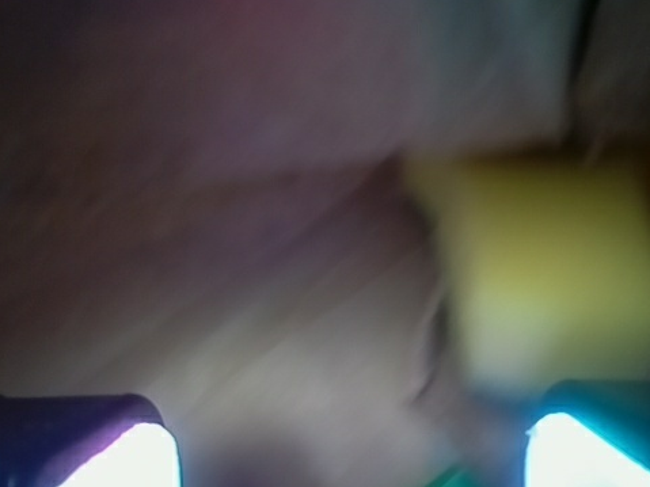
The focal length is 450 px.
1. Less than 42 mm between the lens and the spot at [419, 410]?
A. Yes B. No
B. No
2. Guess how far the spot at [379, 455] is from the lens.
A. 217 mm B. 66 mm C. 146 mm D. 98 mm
D. 98 mm
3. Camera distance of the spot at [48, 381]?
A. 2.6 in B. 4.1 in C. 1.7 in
B. 4.1 in
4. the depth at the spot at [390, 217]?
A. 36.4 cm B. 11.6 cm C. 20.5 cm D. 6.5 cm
B. 11.6 cm
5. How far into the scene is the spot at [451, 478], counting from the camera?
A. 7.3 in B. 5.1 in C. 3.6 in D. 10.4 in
C. 3.6 in
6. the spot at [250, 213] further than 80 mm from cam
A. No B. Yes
B. Yes
